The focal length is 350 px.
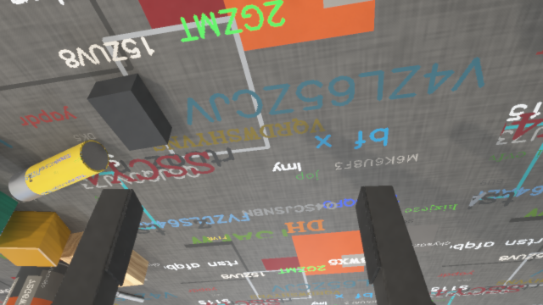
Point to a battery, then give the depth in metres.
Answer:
(59, 171), 0.217 metres

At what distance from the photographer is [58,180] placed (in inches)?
8.74

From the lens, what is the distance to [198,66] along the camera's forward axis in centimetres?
18.2

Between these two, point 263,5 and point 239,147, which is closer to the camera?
point 263,5

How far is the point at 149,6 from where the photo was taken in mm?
158

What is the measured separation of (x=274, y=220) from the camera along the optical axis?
0.980 ft

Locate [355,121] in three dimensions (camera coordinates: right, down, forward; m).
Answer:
(0.050, -0.018, 0.211)

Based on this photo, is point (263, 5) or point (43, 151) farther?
point (43, 151)

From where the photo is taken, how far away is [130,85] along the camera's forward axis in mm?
179

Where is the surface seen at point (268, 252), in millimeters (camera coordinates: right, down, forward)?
(-3, 98, 345)

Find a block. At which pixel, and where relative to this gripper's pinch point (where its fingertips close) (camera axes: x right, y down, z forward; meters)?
(131, 112), offset (-0.066, -0.037, 0.068)

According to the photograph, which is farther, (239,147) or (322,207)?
(322,207)

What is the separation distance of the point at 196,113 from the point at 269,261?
0.683ft

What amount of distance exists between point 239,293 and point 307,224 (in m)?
0.183

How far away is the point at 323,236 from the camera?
0.320 m

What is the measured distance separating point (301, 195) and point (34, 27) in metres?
0.192

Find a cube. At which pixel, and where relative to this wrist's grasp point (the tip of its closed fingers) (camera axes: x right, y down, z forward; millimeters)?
(34, 238), offset (-174, 51, 153)

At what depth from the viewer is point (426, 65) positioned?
18.1 cm

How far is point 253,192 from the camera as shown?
10.53 inches

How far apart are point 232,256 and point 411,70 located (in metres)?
0.249
